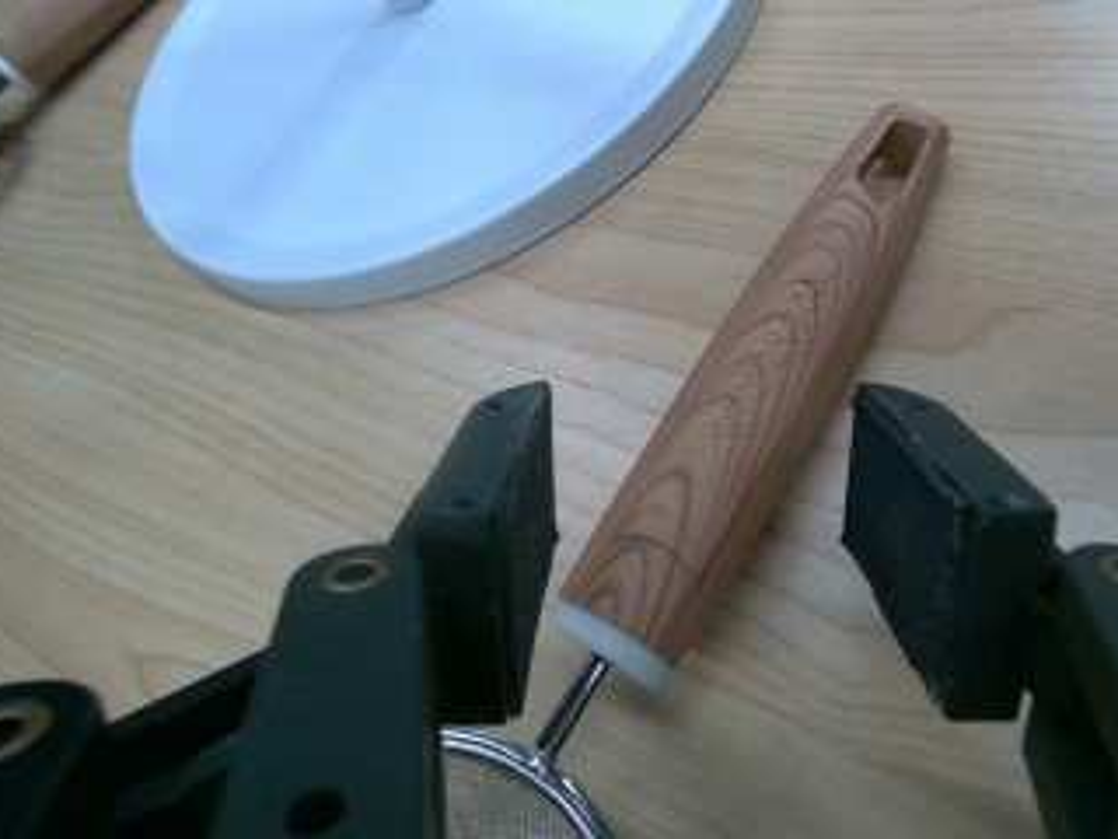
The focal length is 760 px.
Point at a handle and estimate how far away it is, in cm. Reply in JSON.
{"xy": [679, 529], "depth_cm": 11.5}
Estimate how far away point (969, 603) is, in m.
0.074
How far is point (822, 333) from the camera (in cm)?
12.9
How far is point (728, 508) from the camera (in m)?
0.117
